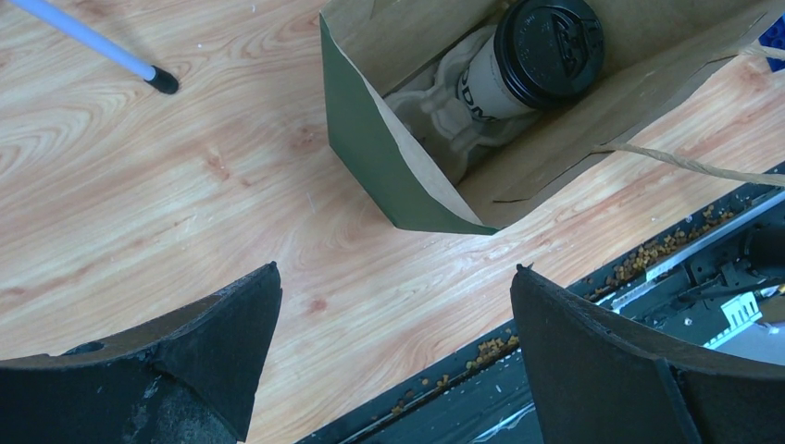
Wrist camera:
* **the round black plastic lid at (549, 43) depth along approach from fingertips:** 21.4 cm.
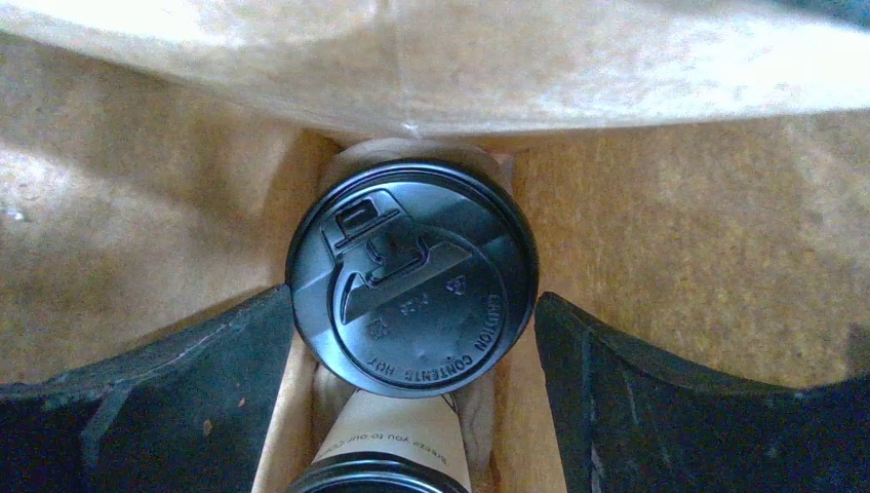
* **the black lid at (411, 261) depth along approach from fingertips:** 0.6 cm.
